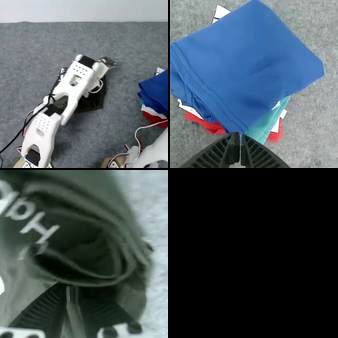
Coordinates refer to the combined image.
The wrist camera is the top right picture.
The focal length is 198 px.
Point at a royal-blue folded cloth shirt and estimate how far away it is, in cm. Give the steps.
Position in the image: (244, 70)
Edge pixels: (183, 104), (288, 28)
Size in pixels = √((288 − 183)² + (104 − 28)²) = 130 px
Physical size ≈ 17.1 cm
Depth = focal length × physical size / size in pixels = 198 × 17.1 / 130 = 26.0 cm
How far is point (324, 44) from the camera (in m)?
0.383
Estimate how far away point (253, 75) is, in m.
0.247
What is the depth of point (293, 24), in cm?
36.6
